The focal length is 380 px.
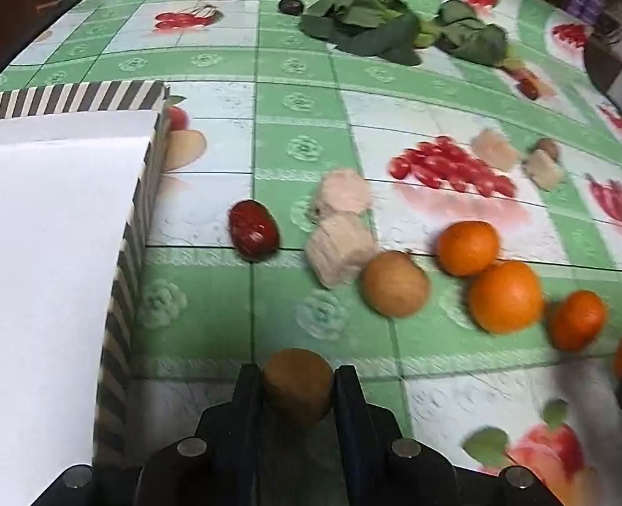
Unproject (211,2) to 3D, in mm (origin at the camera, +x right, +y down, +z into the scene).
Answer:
(-106, -285, 347)

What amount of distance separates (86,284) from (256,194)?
9.1 cm

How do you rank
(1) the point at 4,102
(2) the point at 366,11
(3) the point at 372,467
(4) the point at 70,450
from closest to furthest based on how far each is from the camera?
(3) the point at 372,467, (4) the point at 70,450, (1) the point at 4,102, (2) the point at 366,11

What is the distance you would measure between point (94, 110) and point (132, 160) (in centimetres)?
3.9

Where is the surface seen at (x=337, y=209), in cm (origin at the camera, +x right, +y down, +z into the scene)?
(1.1, -1.9, 16.6)

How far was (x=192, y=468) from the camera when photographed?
66 millimetres

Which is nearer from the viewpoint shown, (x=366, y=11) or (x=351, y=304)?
(x=351, y=304)

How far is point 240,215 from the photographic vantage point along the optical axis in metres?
0.16

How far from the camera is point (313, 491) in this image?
0.11m

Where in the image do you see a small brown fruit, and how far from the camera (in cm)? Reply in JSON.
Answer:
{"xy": [298, 386], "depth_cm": 10.7}

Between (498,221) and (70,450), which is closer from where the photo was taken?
(70,450)

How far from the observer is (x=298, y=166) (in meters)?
0.20

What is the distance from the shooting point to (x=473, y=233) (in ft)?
0.53

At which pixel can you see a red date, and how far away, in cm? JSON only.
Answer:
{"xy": [253, 229], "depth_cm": 15.4}

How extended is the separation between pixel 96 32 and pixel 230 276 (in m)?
0.32

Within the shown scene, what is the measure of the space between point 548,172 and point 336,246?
0.19 meters

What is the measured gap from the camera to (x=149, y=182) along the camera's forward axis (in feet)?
0.49

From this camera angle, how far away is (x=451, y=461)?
0.12 m

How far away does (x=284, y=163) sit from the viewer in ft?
0.66
